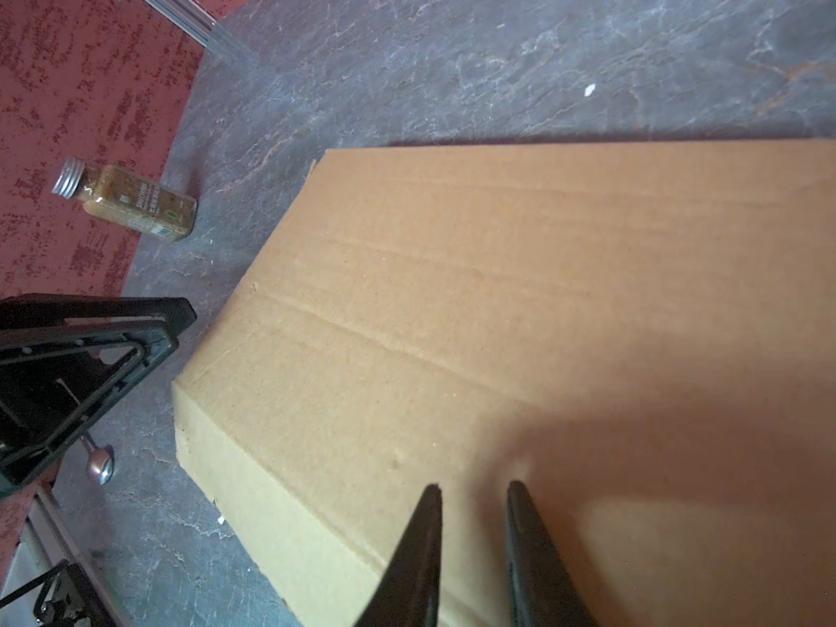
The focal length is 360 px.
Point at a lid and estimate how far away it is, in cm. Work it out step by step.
Position in the image: (71, 172)
Edge pixels: (61, 195), (77, 158)
Size in the image = sqrt((77 - 61)**2 + (195 - 158)**2) = 40 px
True size ~ 4.0 cm
Distance from the camera = focal length * true size / size in the image = 360 * 4.0 / 40 = 36.0 cm
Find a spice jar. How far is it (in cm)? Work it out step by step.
Position in the image: (117, 196)
Edge pixels: (117, 223), (134, 174)
Size in the image = sqrt((134 - 117)**2 + (223 - 174)**2) = 52 px
True size ~ 5.5 cm
Distance from the camera = focal length * true size / size in the image = 360 * 5.5 / 52 = 38.1 cm
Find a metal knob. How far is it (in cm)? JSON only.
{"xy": [100, 453], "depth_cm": 41.7}
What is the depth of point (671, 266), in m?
0.106
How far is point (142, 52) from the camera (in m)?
0.579
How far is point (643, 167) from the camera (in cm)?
12.5
